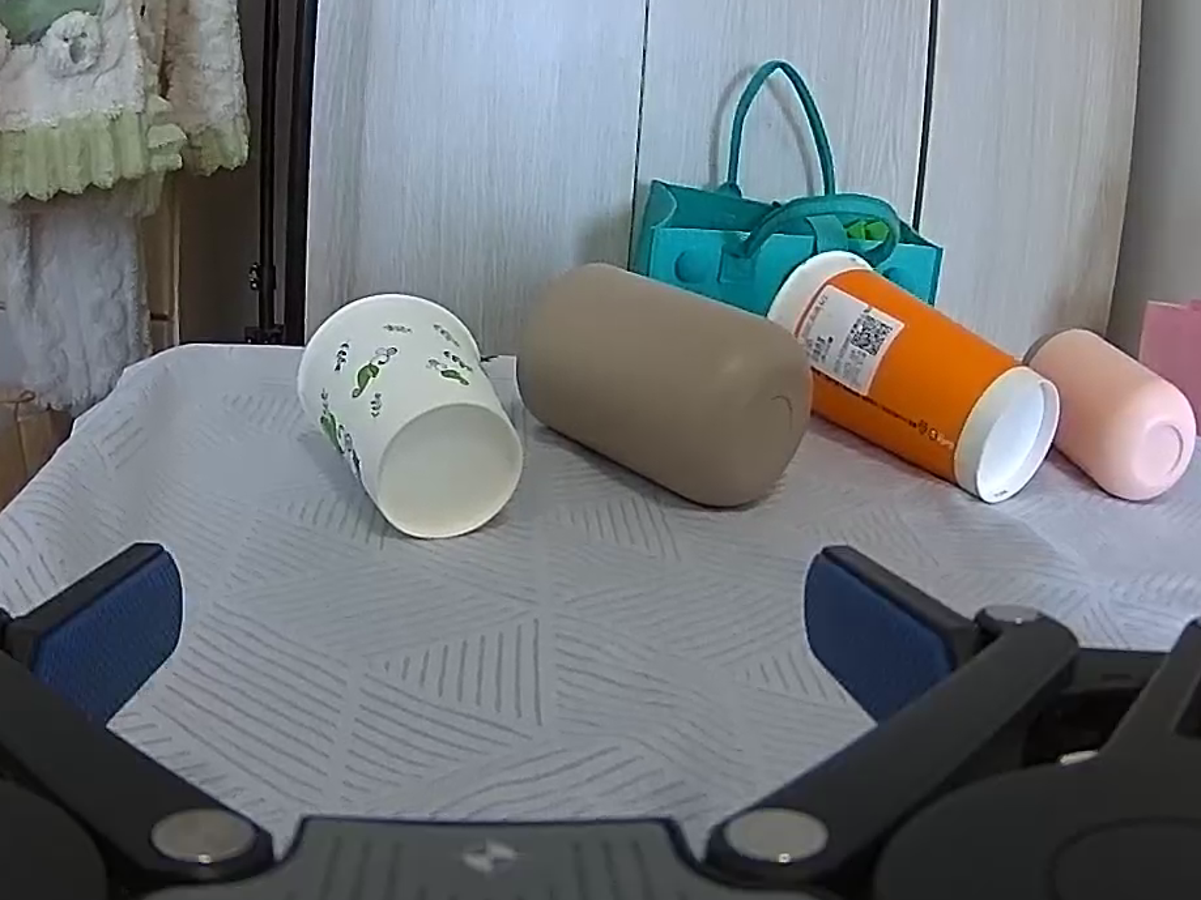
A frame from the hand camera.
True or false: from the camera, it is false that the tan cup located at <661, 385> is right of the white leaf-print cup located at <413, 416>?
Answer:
False.
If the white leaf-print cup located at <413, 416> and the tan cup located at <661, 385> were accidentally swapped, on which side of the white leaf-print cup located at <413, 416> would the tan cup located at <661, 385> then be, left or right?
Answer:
Left.
